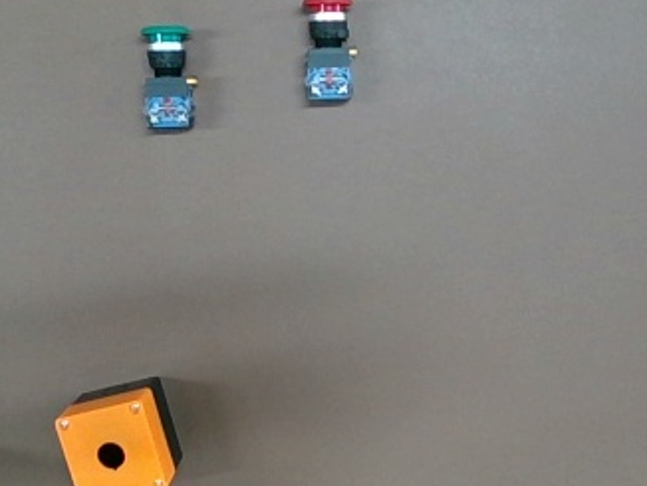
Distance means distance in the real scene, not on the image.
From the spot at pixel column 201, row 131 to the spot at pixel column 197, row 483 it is 0.303 meters.
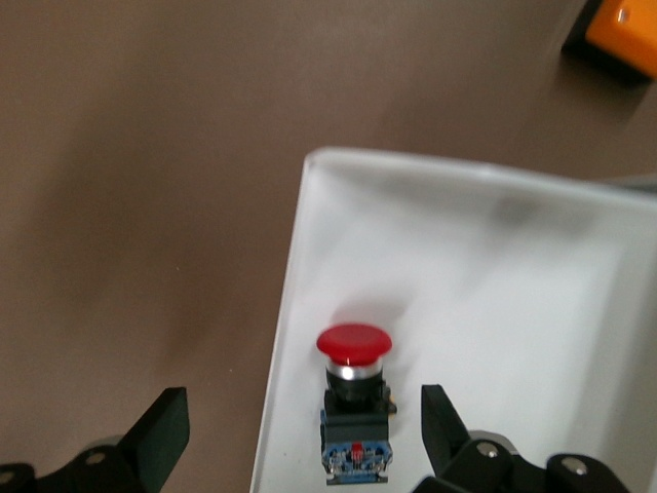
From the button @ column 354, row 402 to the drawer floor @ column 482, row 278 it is 0.102 meters.
